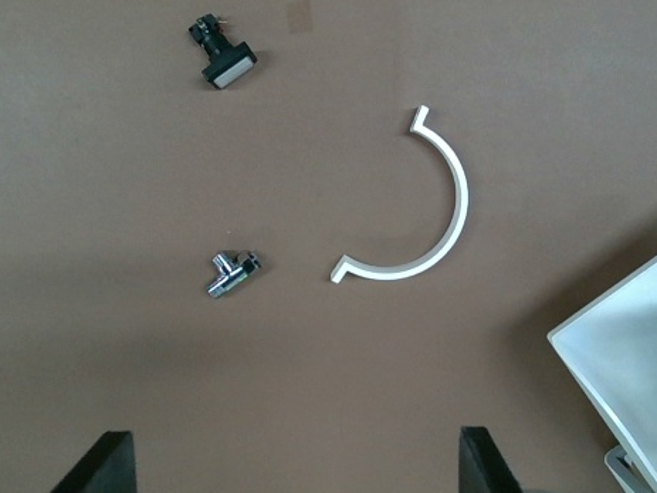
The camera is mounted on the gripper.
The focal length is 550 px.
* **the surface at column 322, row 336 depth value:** 58 centimetres
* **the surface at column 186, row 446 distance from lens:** 60 centimetres
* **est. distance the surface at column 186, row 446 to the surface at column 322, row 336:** 19 centimetres
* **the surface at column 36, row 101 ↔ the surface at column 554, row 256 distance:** 54 centimetres
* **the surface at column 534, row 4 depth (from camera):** 52 centimetres
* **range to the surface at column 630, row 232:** 56 centimetres
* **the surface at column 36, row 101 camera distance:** 54 centimetres
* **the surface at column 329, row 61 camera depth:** 53 centimetres
